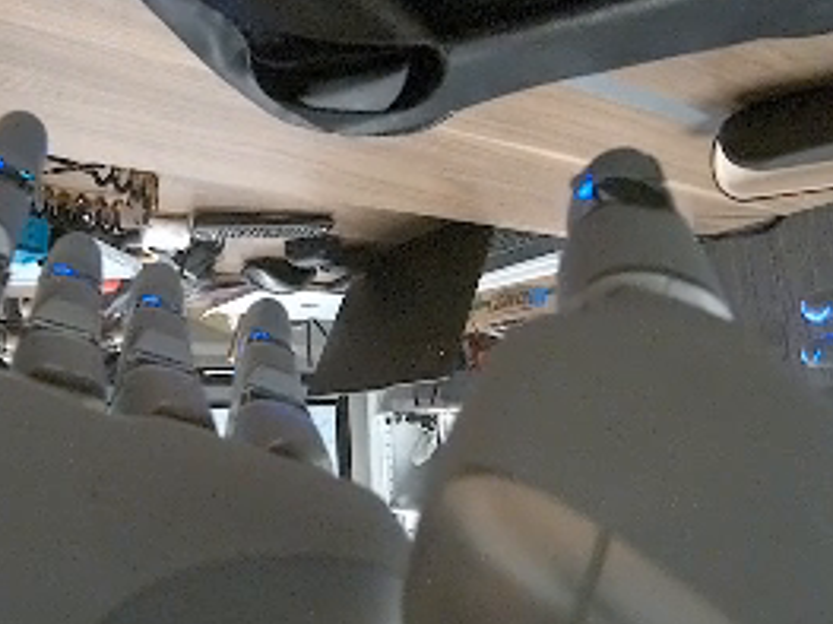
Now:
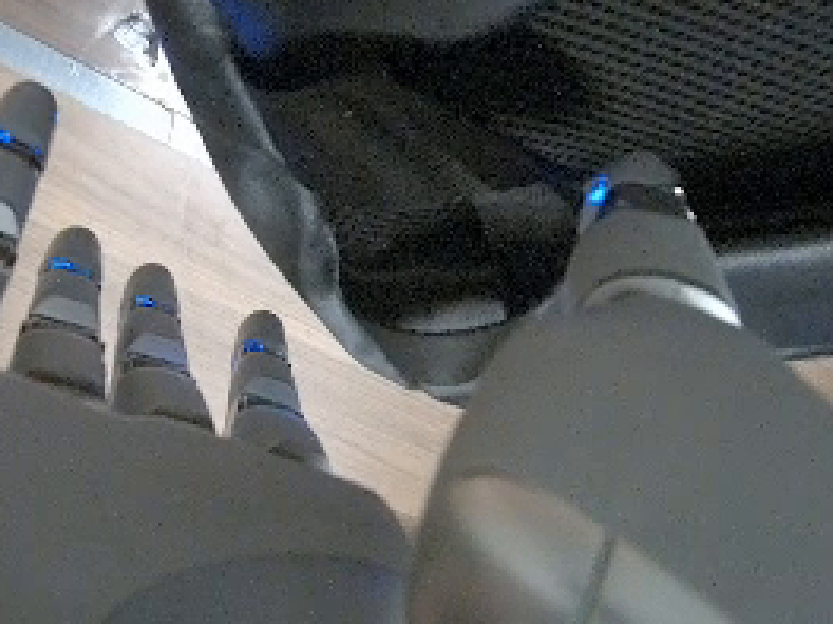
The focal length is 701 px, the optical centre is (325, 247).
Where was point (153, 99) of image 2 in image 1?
out of view
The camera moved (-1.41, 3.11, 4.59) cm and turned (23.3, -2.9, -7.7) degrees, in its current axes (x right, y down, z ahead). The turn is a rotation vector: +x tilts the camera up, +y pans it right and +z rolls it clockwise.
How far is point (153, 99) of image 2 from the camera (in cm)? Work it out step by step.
Match in image 1: out of view, so can't triangulate
Depth ≈ 27.6 cm
